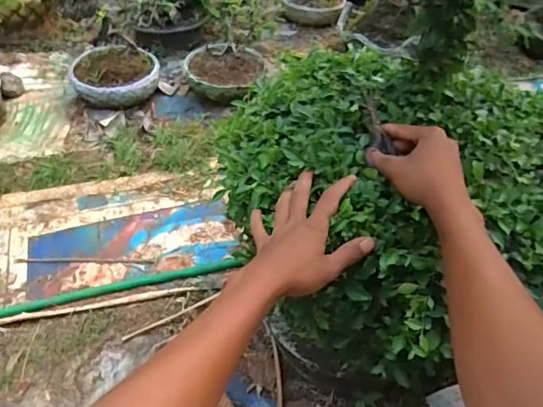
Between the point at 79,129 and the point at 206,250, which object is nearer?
the point at 206,250

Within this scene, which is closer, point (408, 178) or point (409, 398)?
point (408, 178)

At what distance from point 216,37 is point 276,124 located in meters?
1.238

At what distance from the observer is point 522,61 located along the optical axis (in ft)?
5.091

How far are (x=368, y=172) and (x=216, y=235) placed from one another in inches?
22.52

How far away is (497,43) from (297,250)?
1.545 metres

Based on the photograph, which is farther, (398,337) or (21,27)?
(21,27)

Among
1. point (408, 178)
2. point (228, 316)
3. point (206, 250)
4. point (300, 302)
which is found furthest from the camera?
point (206, 250)

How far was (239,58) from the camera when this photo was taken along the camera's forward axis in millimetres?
1325

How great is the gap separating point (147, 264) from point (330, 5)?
1.248 m

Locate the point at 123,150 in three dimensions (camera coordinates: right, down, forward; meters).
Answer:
(-0.397, -0.142, 1.208)

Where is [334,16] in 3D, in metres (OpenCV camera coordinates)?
(0.224, -0.670, 1.671)

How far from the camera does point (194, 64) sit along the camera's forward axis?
1369 millimetres

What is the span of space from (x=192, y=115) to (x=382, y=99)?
846 mm

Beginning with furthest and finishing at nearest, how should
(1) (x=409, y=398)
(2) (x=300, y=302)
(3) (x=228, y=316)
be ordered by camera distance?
(1) (x=409, y=398)
(2) (x=300, y=302)
(3) (x=228, y=316)

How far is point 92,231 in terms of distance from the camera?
103.7 cm

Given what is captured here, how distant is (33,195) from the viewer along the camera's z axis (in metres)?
1.084

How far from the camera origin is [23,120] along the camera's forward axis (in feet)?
4.196

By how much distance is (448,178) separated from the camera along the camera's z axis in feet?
1.475

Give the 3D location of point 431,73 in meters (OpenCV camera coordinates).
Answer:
(0.204, -0.168, 0.607)

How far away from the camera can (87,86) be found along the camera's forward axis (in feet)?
4.110

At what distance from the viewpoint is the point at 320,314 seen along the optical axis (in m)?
0.514

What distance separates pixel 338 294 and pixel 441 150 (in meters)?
0.182
